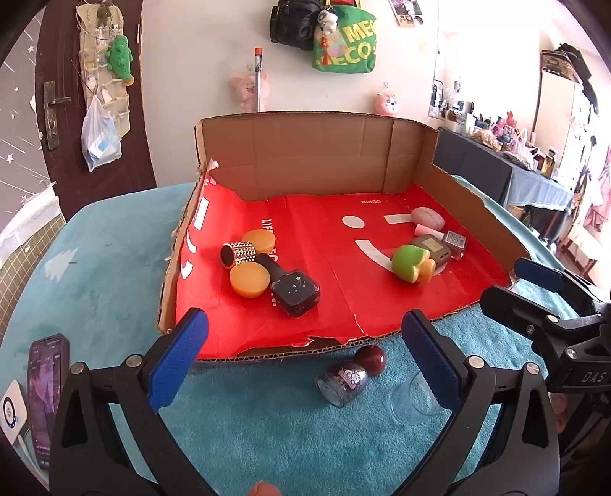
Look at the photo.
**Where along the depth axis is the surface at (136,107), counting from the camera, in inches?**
35.1in

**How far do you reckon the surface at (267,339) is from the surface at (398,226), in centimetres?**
24.3cm

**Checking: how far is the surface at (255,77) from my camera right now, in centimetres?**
92.1cm

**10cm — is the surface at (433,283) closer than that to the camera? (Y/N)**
N

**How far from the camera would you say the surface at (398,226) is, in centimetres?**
32.3cm

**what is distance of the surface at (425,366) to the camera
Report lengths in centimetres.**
7.8cm

